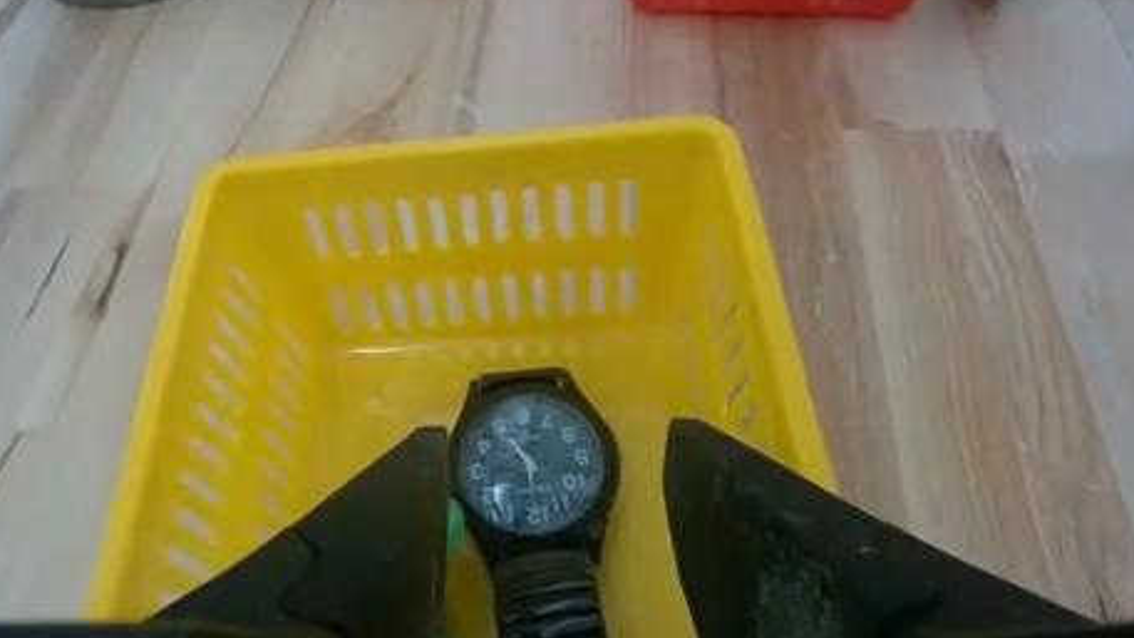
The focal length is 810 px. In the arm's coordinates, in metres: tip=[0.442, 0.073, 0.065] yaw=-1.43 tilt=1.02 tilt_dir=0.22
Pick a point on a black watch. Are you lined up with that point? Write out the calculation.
Black watch: at (532, 462)
Spot straight below the gripper: (582, 588)
Gap right in the image ≈ -0.009 m
Gap up in the image ≈ 0.027 m
Image right, in the arm's axes = (cos(yaw), sin(yaw)) = (cos(-1.43), sin(-1.43)) = (0.140, -0.990)
Image up, in the arm's axes = (-sin(yaw), cos(yaw)) = (0.990, 0.140)
Move = gap right * image right + gap up * image up = -0.009 * (0.140, -0.990) + 0.027 * (0.990, 0.140) = (0.025, 0.013) m
New position = tip + move = (0.442, 0.073) + (0.025, 0.013) = (0.467, 0.086) m
Length of the move = sqrt(0.025^2 + 0.013^2) = 0.028 m
Lined up (within 0.02 m)? 0.028 >= 0.02, so no
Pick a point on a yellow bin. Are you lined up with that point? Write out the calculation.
Yellow bin: at (264, 363)
Spot straight below the gripper: (582, 588)
Gap right in the image ≈ -0.067 m
Gap up in the image ≈ 0.050 m
Image right, in the arm's axes = (cos(yaw), sin(yaw)) = (cos(-1.43), sin(-1.43)) = (0.140, -0.990)
Image up, in the arm's axes = (-sin(yaw), cos(yaw)) = (0.990, 0.140)
Move = gap right * image right + gap up * image up = -0.067 * (0.140, -0.990) + 0.050 * (0.990, 0.140) = (0.040, 0.073) m
New position = tip + move = (0.442, 0.073) + (0.040, 0.073) = (0.482, 0.146) m
Length of the move = sqrt(0.040^2 + 0.073^2) = 0.083 m
Lined up (within 0.02 m)? 0.083 >= 0.02, so no
